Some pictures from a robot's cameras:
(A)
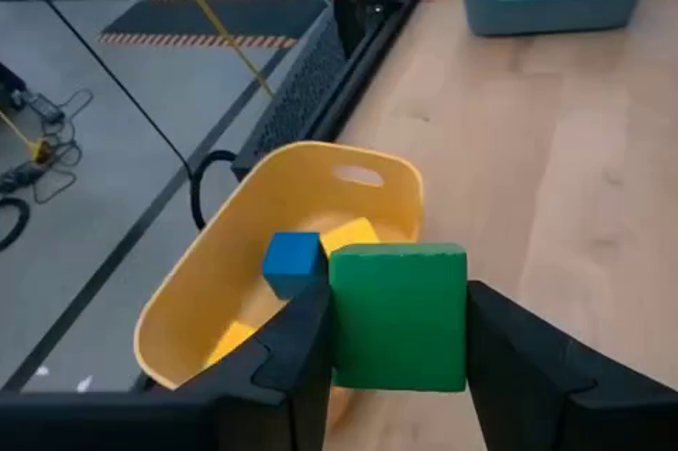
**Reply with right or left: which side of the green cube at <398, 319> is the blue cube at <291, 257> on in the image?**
left

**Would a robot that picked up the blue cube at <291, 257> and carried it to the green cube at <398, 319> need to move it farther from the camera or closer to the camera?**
closer

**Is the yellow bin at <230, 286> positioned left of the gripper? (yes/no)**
Yes

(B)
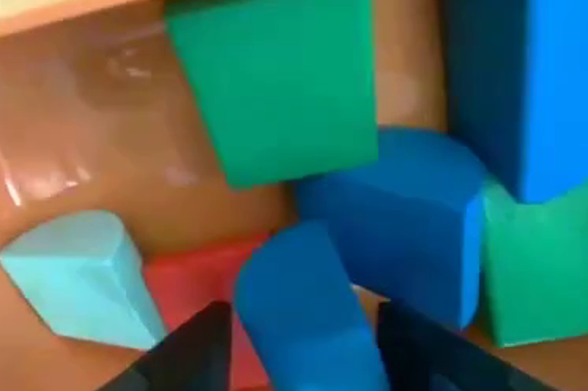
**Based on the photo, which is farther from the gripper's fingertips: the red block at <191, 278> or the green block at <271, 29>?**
green block

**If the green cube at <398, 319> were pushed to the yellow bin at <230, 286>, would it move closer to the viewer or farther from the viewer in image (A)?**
farther

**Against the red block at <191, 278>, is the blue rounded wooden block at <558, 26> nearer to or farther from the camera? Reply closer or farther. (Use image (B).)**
closer

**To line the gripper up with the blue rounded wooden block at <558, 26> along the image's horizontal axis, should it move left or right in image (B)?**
right

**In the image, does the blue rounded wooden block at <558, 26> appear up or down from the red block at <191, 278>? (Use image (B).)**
up

